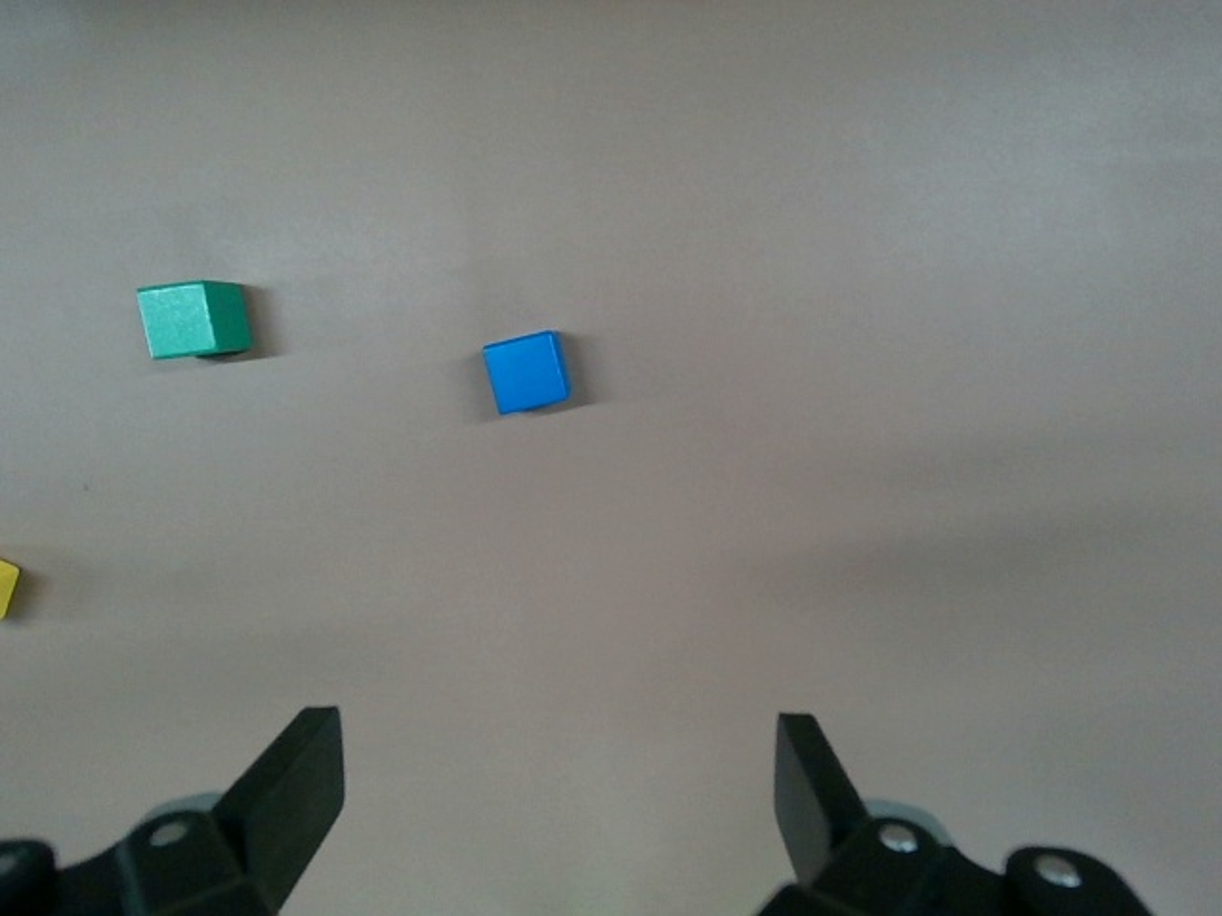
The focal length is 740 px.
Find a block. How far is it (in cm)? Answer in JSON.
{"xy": [193, 319], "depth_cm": 50.9}
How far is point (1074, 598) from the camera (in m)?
0.58
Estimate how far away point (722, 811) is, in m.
0.62
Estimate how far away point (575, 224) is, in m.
0.54
